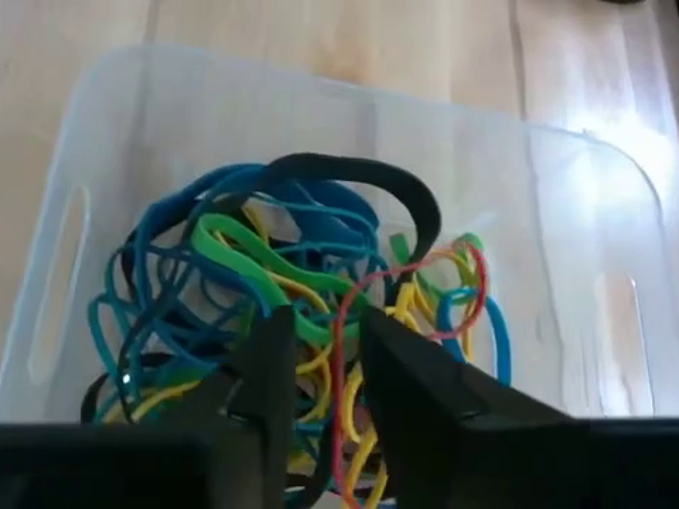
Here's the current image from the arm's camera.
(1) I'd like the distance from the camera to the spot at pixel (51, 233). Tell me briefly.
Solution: The depth is 0.179 m.
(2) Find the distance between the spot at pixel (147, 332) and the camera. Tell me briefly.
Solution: Roughly 0.154 m from the viewpoint.
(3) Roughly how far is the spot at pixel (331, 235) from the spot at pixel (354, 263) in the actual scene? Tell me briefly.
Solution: 0.014 m
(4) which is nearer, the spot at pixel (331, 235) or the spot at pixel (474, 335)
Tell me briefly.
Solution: That's the spot at pixel (331, 235).
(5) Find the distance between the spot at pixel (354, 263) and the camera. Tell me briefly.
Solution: About 0.185 m from the camera.
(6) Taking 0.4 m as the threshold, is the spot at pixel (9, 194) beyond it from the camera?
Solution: Nope.
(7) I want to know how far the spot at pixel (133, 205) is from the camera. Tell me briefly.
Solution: Depth: 0.193 m.
